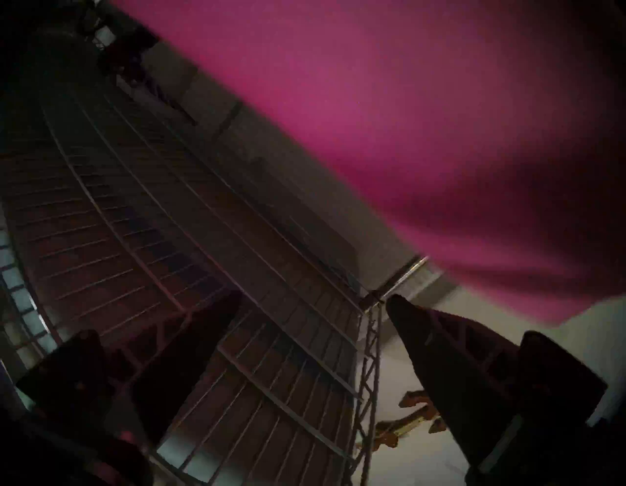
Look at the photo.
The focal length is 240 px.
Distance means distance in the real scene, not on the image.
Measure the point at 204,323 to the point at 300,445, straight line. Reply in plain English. The Euclidean distance from the point at 204,323 to the point at 300,445 measures 6.6 inches.
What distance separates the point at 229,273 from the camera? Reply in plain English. From the lens, the point at 229,273 is about 10.8 inches away.
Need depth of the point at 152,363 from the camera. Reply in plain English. The distance between the camera and the point at 152,363 comes out to 2.4 inches.
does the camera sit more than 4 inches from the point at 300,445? Yes.
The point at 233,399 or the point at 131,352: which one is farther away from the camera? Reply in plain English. Of the point at 233,399 and the point at 131,352, the more remote from the camera is the point at 233,399.
